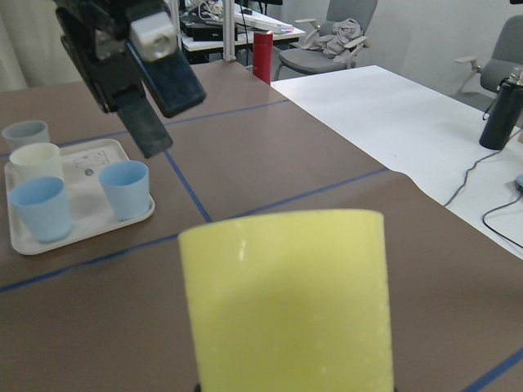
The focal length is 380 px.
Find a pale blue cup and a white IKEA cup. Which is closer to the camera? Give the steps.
Pale blue cup: at (124, 180), depth ≈ 63.4 cm
White IKEA cup: at (20, 134), depth ≈ 71.7 cm
Comparison: 63.4 < 71.7
Closer: pale blue cup
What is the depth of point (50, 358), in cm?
44.3
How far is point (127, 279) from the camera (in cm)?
54.1
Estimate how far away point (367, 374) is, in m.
0.117
